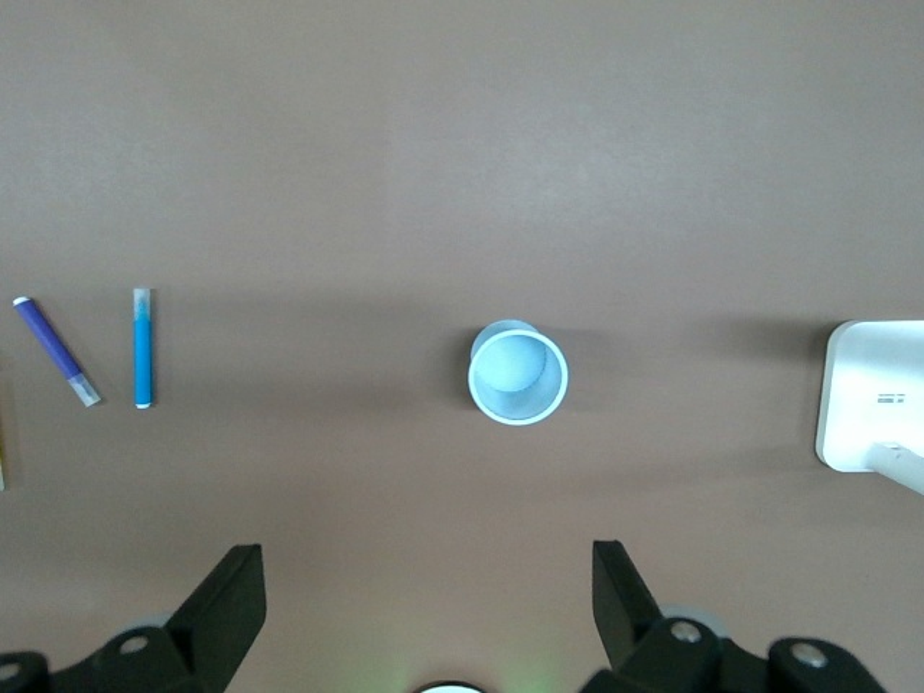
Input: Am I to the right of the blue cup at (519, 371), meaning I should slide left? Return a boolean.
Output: false
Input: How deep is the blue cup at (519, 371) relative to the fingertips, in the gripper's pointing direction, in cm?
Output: 43.2
